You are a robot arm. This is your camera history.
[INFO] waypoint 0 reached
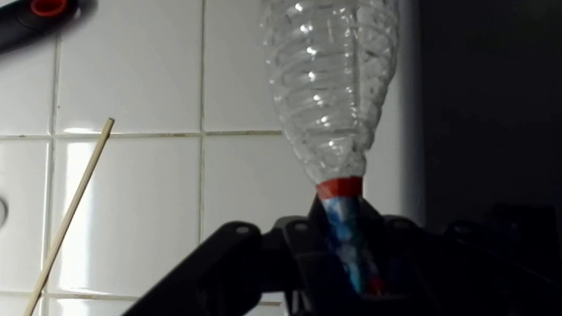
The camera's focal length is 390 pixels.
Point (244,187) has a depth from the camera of 26.2 cm.
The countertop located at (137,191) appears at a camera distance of 27.0 cm.
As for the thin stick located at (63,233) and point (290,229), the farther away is the thin stick located at (63,233).
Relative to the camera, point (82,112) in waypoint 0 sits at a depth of 28.1 cm.
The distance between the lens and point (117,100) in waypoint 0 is 28.0 cm.
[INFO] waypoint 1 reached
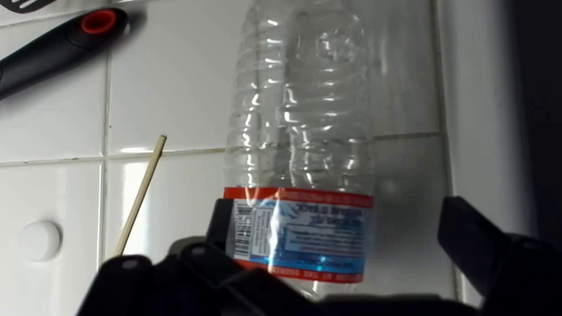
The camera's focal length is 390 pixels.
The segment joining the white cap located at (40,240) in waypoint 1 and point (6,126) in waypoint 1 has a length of 9.7 cm.
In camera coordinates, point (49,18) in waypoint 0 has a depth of 27.2 cm.
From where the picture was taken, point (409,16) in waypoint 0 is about 26.5 cm away.
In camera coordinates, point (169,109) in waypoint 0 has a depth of 27.5 cm.
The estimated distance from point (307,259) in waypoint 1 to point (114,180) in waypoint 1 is 16.4 cm.
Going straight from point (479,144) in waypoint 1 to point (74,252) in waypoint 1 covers 26.7 cm.
